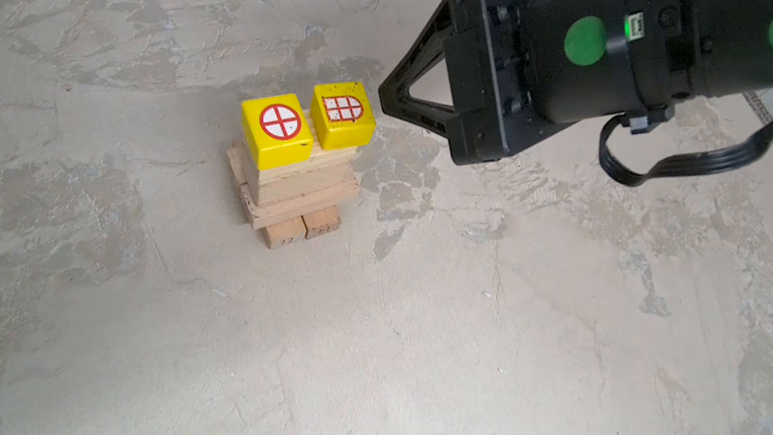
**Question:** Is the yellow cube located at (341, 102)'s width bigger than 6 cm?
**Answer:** Nope.

